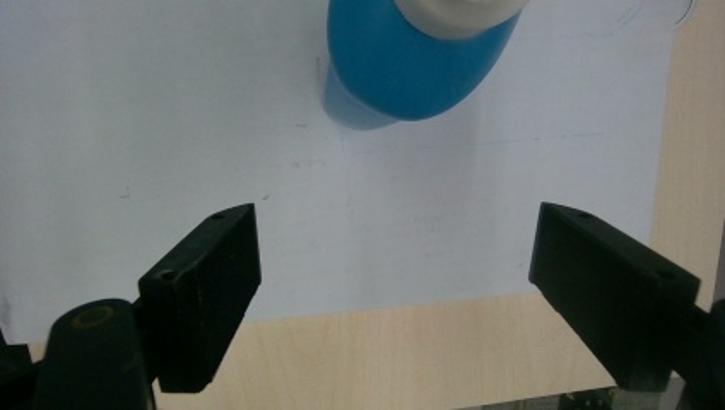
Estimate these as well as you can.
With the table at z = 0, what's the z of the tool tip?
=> Around 0.157m.
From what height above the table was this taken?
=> Around 0.263m.
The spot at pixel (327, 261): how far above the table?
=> Around 0.000m.
